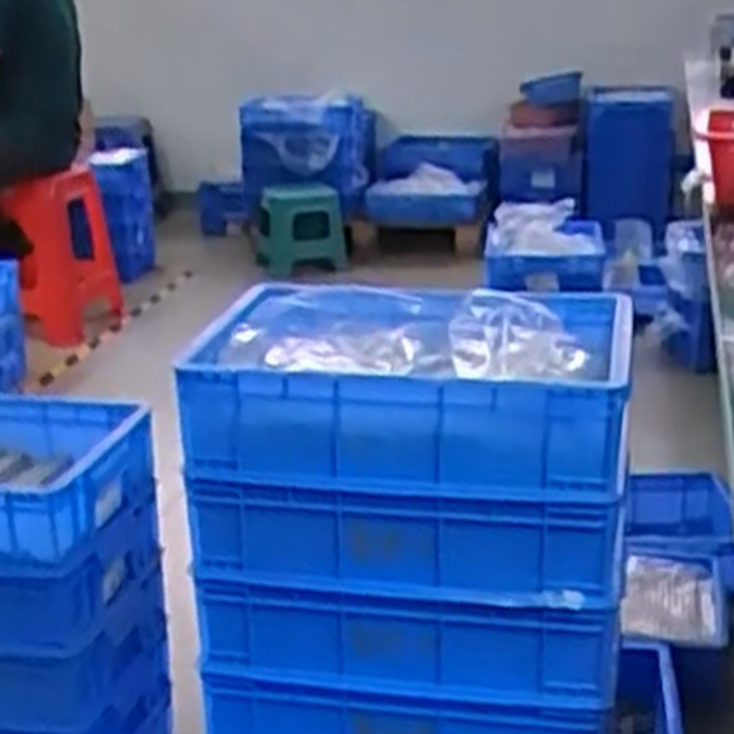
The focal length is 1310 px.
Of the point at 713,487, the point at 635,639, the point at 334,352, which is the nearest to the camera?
the point at 334,352

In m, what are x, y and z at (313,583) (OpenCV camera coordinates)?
(-0.050, 0.203, 1.222)

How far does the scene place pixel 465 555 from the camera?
3.868 feet

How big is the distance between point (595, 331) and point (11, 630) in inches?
29.10

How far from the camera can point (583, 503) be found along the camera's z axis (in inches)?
44.89

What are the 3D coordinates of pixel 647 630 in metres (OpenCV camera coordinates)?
(0.419, 0.394, 1.964)

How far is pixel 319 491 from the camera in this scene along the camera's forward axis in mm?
1178

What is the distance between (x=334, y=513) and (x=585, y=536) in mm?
224

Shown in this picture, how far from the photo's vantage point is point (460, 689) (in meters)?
1.226

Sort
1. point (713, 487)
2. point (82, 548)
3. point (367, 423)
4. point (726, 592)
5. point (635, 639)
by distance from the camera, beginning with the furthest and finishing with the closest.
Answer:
point (713, 487), point (726, 592), point (635, 639), point (82, 548), point (367, 423)

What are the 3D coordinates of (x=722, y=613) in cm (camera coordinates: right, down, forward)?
(54.8, 38.0, 203.2)

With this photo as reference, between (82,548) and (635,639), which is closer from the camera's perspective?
(82,548)

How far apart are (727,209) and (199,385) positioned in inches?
30.77

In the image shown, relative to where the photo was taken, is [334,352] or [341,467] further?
[334,352]

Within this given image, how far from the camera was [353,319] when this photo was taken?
54.07 inches

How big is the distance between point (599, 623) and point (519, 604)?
7.3cm

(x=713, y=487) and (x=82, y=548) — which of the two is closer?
(x=82, y=548)

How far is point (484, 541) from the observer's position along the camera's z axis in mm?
1170

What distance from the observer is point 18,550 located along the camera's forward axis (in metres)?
1.443

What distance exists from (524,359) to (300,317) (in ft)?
0.808

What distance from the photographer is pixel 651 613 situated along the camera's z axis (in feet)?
6.470

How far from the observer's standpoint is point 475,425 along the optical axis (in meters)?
1.147

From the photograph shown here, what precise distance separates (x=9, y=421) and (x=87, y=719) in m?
0.402
